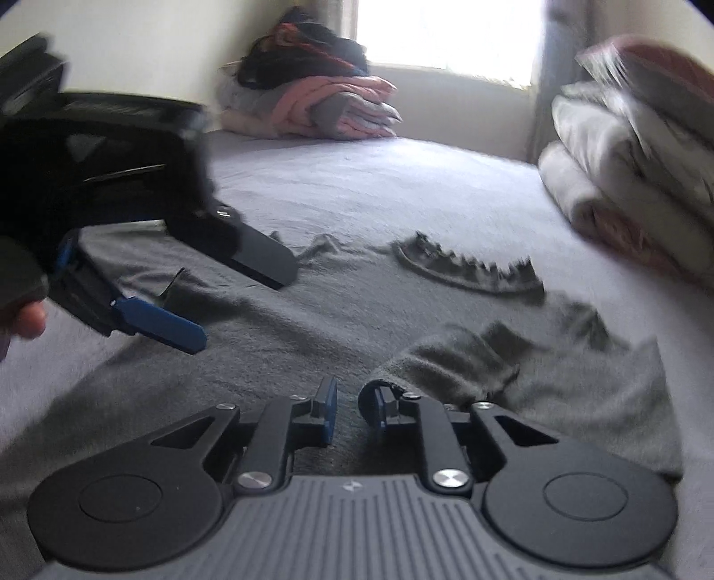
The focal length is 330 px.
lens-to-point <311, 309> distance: 25.2 centimeters
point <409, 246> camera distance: 34.2 centimeters
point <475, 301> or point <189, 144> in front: Point <189, 144>
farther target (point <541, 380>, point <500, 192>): Point <500, 192>
